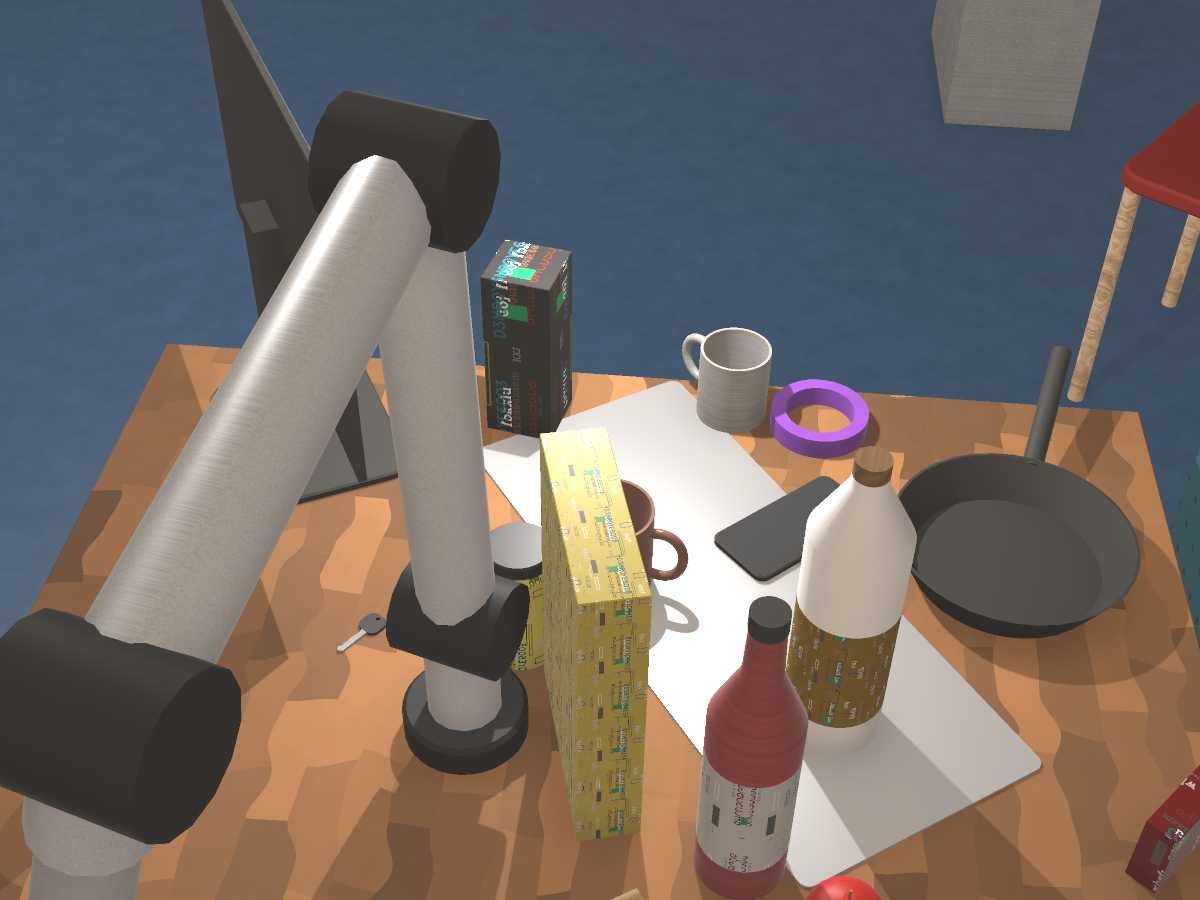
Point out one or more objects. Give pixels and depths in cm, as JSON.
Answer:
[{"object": "key", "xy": [367, 627], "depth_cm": 144.8}, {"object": "bottle", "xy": [751, 764], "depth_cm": 111.6}]

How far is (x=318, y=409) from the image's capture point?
812 mm

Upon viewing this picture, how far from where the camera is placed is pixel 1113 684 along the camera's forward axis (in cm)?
141.1

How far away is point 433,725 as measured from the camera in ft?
4.336

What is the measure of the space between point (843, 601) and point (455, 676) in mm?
326

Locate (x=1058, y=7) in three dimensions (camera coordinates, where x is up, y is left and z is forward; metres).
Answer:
(0.939, -0.973, 3.240)

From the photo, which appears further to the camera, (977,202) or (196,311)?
(977,202)

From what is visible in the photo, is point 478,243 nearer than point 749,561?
No

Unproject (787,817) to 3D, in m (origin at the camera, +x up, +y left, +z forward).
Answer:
(-0.284, -0.145, 1.181)

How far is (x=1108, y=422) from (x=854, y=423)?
0.292m

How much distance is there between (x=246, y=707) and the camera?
4.522 ft

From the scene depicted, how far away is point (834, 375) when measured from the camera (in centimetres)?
275.7

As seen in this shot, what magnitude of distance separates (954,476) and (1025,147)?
200.8 centimetres

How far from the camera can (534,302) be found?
5.046 feet

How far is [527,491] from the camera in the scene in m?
1.594

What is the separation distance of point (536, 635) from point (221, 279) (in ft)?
5.857

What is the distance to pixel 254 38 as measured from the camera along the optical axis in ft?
12.207

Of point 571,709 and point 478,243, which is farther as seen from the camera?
point 478,243
